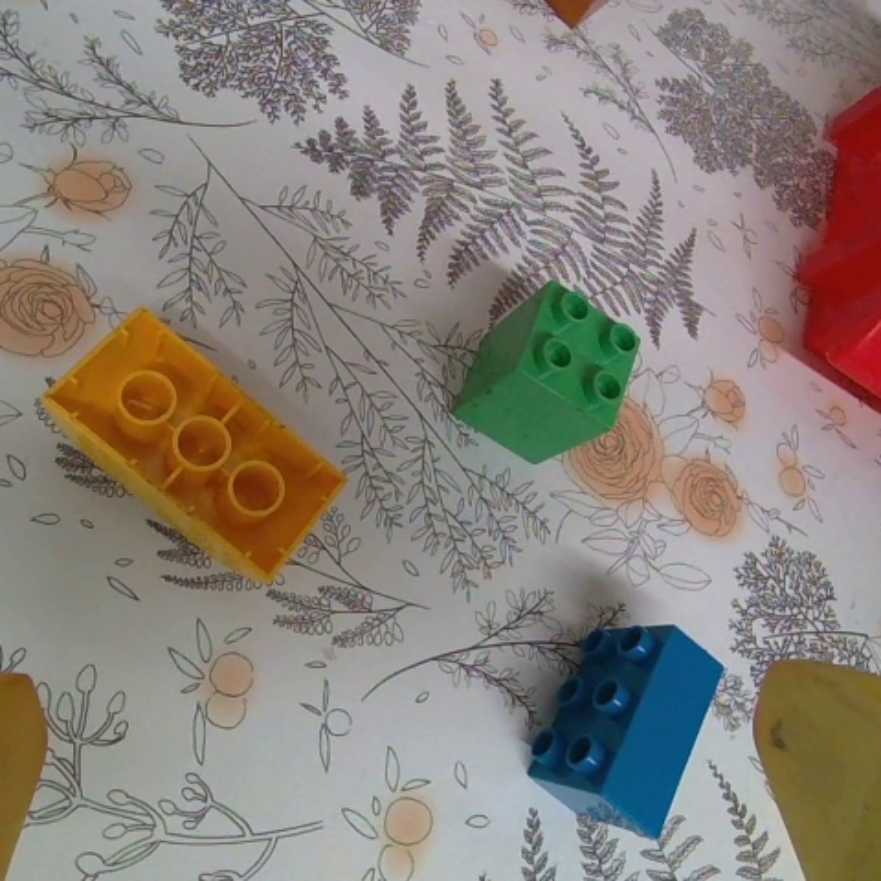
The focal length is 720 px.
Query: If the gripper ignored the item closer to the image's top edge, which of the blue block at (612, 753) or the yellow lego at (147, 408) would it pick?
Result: The blue block
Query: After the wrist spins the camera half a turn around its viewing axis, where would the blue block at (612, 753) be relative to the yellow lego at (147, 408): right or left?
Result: Left
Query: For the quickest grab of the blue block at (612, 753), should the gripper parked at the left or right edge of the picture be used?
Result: Right
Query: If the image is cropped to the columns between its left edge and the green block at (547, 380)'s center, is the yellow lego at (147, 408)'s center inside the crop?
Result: Yes
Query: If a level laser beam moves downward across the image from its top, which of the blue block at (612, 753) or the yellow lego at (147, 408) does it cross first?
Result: The yellow lego
